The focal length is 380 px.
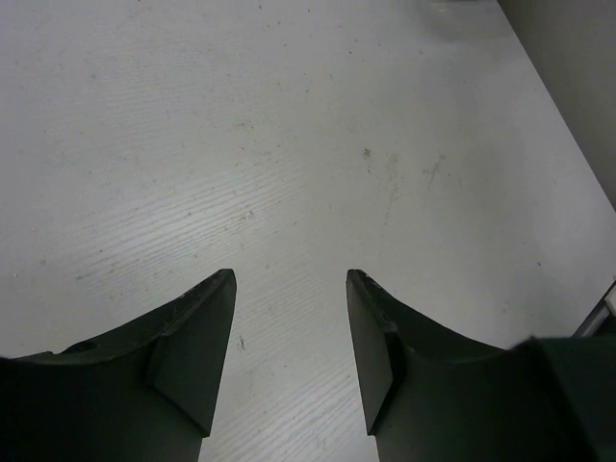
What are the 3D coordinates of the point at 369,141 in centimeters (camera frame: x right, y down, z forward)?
(6.3, -8.7, 34.4)

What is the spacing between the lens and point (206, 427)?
0.112m

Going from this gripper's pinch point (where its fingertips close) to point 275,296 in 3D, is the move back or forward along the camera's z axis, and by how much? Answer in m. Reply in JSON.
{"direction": "forward", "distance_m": 0.113}

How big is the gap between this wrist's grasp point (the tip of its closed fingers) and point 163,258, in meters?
0.118

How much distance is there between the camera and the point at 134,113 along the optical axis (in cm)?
25.2

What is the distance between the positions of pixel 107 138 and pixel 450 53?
15.74 inches

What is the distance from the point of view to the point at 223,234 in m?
0.257

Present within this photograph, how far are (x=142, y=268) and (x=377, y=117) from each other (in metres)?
0.251

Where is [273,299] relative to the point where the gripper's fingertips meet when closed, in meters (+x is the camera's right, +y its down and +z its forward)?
(-0.014, 0.027, 0.112)

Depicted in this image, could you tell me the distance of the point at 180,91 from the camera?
0.890 ft

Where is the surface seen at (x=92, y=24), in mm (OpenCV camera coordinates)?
(-143, -145, 255)

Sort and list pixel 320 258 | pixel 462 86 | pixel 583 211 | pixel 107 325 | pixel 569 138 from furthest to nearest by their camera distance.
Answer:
pixel 569 138, pixel 583 211, pixel 462 86, pixel 320 258, pixel 107 325

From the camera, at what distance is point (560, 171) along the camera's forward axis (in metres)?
0.489

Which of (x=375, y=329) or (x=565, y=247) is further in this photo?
(x=565, y=247)

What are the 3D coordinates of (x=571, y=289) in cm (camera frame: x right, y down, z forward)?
(31.2, 6.1, 42.8)

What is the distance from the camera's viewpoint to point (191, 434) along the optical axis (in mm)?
97

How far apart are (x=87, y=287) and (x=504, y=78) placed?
533mm

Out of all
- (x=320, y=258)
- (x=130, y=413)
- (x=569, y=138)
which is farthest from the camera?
(x=569, y=138)

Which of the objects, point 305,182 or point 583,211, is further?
point 583,211

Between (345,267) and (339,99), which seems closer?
(345,267)

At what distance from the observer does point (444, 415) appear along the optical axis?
57 mm

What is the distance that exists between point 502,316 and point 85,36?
0.420 m

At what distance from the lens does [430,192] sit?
1.193 feet

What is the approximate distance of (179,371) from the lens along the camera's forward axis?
8.8cm

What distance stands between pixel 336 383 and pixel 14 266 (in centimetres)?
21.1

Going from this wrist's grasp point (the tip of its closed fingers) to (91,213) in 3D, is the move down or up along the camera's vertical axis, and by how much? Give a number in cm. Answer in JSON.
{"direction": "up", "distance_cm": 3.1}

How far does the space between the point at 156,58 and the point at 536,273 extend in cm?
42.3
